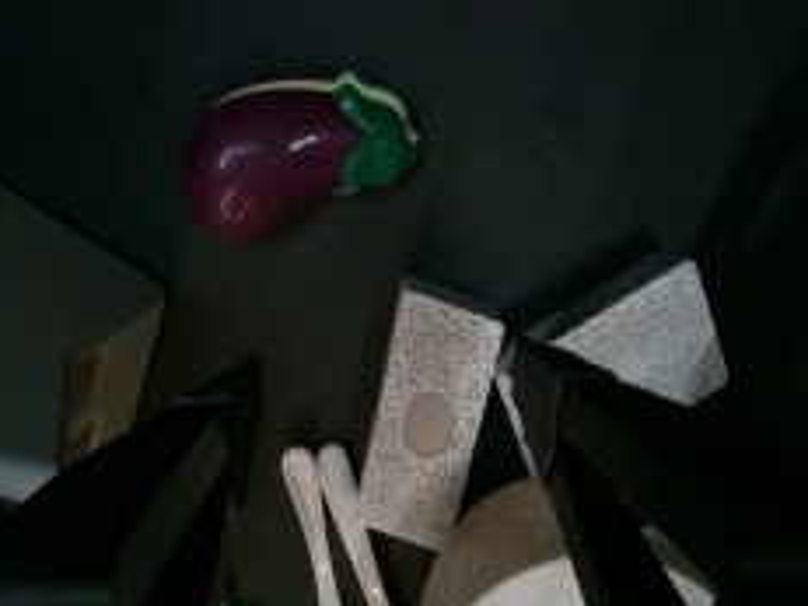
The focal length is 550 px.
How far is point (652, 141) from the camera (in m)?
0.191
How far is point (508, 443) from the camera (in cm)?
21.6
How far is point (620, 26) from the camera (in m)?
0.186
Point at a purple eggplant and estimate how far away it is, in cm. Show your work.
Location: (260, 155)
Opposite edges: (187, 189), (401, 102)
Size in pixels = sqrt((401 - 187)^2 + (189 - 102)^2) = 231 px
Actual size ≈ 7.4 cm
Distance = focal length * actual size / size in pixels = 550 * 7.4 / 231 = 17.6 cm
